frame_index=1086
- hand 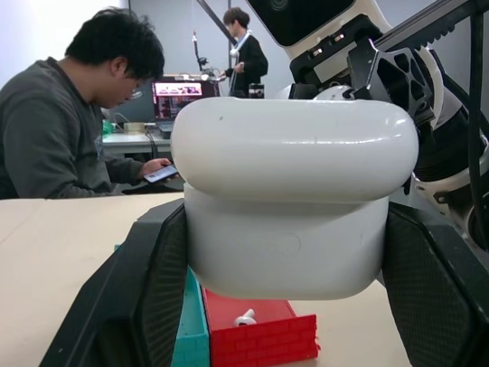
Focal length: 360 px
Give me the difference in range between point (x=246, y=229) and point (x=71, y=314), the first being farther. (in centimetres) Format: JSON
{"value_cm": 2.3}

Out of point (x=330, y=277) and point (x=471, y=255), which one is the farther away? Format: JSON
{"value": "point (x=330, y=277)"}

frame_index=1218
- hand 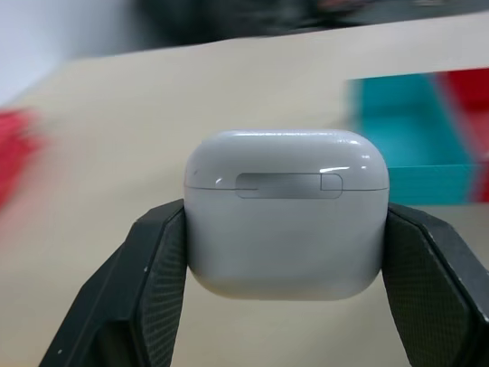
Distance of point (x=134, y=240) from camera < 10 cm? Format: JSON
{"value": true}

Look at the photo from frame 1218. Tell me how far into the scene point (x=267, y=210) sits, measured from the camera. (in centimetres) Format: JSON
{"value_cm": 8.7}

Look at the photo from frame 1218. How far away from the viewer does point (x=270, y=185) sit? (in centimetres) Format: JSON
{"value_cm": 8.6}

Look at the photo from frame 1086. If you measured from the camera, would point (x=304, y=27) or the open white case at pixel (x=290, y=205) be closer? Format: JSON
{"value": "open white case at pixel (x=290, y=205)"}

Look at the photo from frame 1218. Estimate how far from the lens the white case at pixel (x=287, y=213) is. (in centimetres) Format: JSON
{"value_cm": 8.6}

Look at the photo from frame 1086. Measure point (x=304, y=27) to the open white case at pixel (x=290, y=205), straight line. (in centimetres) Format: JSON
{"value_cm": 11.5}

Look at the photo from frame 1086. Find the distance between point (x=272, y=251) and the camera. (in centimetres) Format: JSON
{"value_cm": 8.6}

